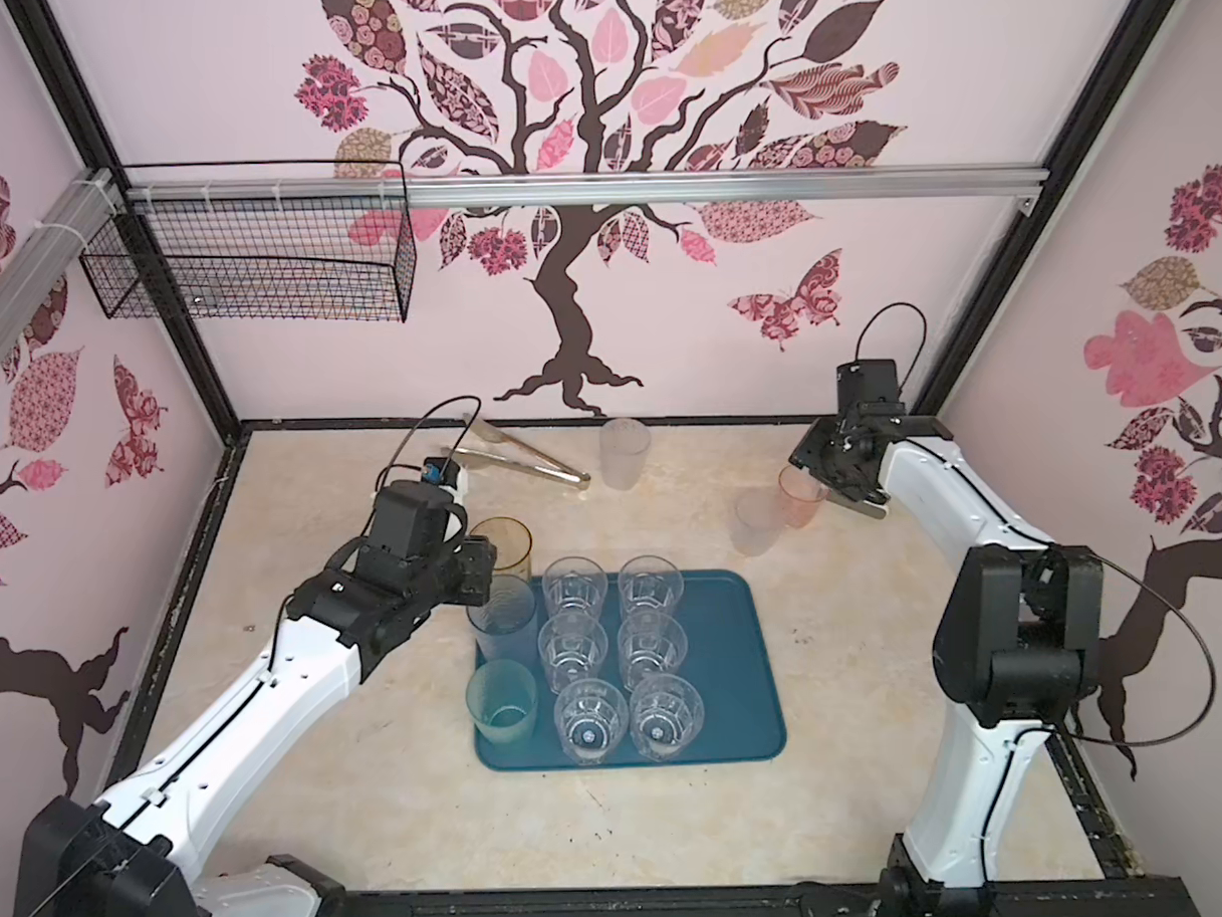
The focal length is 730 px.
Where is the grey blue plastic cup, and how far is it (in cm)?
(501, 631), 92.6 cm
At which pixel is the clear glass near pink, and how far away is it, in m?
(575, 586), 1.008 m
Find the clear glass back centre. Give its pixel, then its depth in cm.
(666, 713), 89.8 cm
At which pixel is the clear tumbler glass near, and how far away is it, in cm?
(647, 644), 94.2 cm
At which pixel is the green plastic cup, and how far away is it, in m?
(501, 694), 0.868 m
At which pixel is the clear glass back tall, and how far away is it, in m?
(625, 442), 1.123 m
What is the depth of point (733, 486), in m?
1.148
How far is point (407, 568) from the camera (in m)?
0.600
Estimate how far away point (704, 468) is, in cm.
117.3
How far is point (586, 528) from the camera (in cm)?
110.6
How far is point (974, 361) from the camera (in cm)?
114.0
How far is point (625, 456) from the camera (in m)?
1.126
